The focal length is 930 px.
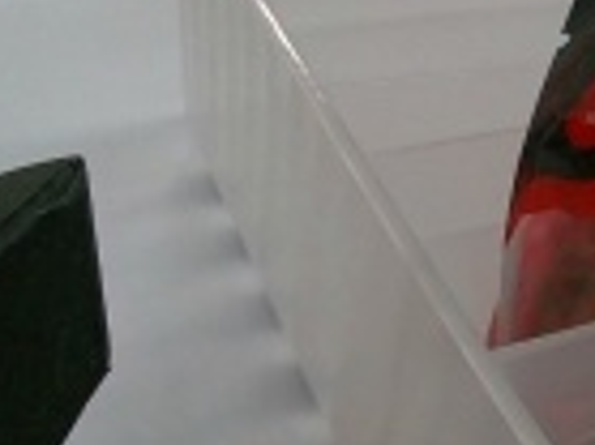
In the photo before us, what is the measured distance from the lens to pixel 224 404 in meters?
0.23

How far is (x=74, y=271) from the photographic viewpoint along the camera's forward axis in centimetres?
8.8

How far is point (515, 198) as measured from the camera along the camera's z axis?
16.0 centimetres

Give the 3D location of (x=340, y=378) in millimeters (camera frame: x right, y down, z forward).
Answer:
(10, 32, 195)

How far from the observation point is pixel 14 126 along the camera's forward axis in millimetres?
295

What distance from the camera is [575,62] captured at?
0.14 m

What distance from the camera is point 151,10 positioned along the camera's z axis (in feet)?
1.14

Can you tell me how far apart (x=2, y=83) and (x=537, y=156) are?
207mm

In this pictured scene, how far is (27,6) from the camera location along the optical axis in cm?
34.1

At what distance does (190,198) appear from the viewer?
279mm

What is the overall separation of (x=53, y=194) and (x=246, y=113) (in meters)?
0.14

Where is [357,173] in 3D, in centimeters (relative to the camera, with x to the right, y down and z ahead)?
(1.0, -0.8, 15.0)

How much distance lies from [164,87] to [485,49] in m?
0.11

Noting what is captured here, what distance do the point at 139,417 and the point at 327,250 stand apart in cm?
7.6

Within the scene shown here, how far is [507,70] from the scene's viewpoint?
0.887 feet

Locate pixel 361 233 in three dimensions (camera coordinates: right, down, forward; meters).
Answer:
(0.011, 0.002, 0.155)
